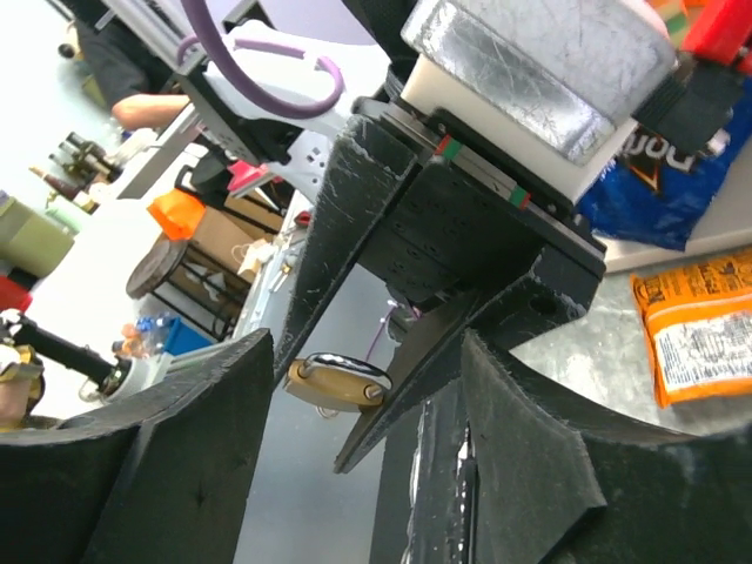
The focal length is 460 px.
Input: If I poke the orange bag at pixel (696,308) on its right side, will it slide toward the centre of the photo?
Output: yes
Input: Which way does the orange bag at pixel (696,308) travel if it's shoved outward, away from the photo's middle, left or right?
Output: right
